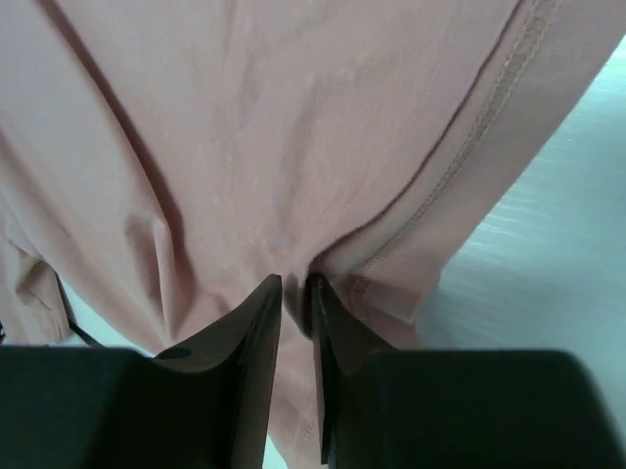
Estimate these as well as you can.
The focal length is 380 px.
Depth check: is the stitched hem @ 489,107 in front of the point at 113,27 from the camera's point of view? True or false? True.
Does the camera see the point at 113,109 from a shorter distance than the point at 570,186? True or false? False.
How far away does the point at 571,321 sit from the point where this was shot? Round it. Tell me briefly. Roughly 12 cm from the viewpoint.
